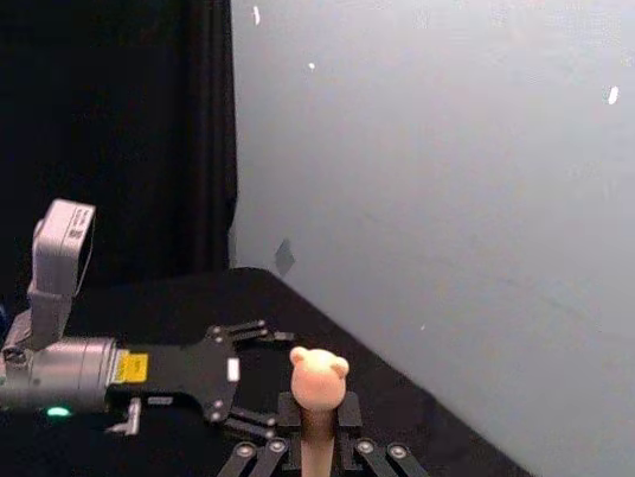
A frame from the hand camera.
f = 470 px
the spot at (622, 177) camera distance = 38.0 centimeters
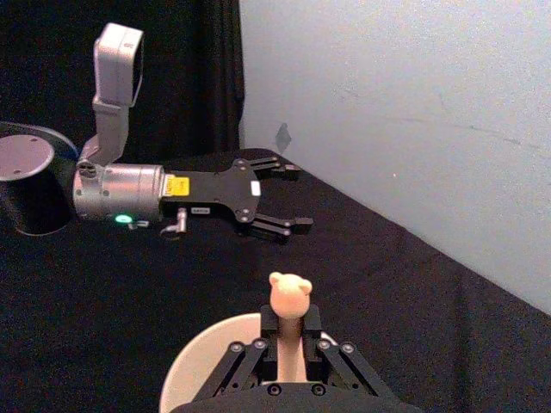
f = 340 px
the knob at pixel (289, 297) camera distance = 14.2 centimeters
